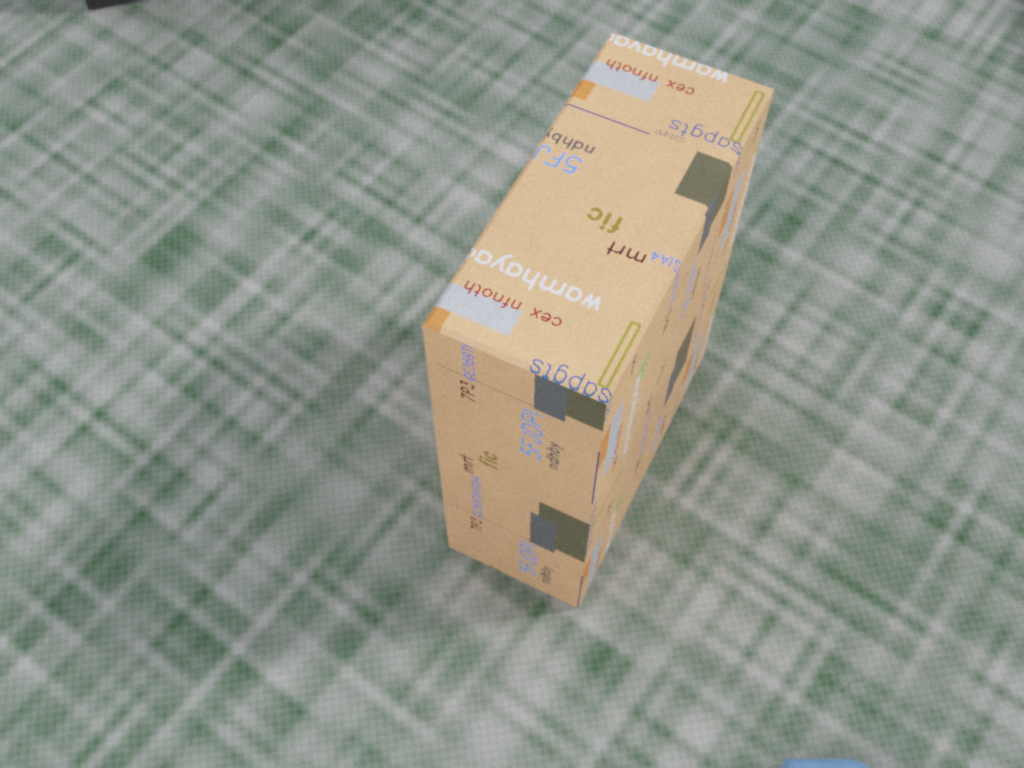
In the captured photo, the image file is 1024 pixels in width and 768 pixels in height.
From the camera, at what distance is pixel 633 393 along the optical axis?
19.5 centimetres

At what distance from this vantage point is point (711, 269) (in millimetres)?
226

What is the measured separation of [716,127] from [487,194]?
4.49 inches

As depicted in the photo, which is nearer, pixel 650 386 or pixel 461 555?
pixel 650 386

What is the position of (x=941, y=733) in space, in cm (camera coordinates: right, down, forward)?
(8.6, 7.0, 23.6)

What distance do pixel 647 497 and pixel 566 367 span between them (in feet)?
0.307

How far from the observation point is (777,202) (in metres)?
0.304

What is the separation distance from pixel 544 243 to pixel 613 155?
0.022 meters

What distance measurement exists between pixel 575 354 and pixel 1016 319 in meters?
0.157

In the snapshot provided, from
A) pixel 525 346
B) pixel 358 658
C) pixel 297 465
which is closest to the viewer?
pixel 525 346

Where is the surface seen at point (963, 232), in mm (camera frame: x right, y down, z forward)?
(114, -38, 299)

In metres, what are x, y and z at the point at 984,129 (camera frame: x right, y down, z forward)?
(0.127, -0.068, 0.317)

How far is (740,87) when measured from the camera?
0.204 meters

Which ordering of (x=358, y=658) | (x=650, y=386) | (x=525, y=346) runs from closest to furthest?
(x=525, y=346)
(x=650, y=386)
(x=358, y=658)

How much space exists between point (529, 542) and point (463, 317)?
67 mm

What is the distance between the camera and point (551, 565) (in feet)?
0.773

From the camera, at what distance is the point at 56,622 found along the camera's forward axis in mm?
248

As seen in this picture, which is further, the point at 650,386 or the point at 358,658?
the point at 358,658

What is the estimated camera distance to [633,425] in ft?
0.694

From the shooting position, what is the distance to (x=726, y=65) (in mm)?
329

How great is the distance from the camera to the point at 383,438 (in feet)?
0.885

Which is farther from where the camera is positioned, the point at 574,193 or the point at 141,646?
the point at 141,646

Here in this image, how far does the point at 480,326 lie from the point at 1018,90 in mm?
216
